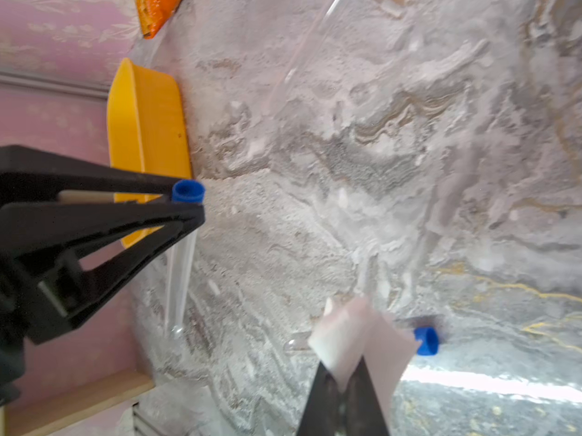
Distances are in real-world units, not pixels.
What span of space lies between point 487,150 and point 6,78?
0.98 m

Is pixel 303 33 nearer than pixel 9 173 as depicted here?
No

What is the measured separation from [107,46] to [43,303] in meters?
0.76

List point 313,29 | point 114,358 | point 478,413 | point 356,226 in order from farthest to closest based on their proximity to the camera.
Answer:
1. point 114,358
2. point 313,29
3. point 356,226
4. point 478,413

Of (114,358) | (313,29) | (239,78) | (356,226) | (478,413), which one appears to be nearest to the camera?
(478,413)

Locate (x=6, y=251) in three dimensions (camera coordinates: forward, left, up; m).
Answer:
(0.126, 0.098, -0.010)

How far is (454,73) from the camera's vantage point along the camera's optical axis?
16.8 centimetres

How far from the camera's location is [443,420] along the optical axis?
0.19 metres

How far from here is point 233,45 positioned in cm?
36.3

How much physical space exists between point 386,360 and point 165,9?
536 mm

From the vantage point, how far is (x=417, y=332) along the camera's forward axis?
0.19 meters

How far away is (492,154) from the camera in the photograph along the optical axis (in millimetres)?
155

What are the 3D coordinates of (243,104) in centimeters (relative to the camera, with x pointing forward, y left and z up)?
(35.5, 5.1, 12.0)

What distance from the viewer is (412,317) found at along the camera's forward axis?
20.5cm

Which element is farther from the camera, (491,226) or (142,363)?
(142,363)

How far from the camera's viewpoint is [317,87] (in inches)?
10.23

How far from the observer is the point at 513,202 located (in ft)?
0.49

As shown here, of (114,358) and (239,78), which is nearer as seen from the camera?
(239,78)

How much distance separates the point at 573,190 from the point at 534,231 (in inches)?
0.99

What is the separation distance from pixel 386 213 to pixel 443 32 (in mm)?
113

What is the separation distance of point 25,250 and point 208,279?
0.34m

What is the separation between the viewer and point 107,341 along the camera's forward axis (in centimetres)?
81.3

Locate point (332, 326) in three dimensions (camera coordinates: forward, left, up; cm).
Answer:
(9.0, -1.3, -2.9)
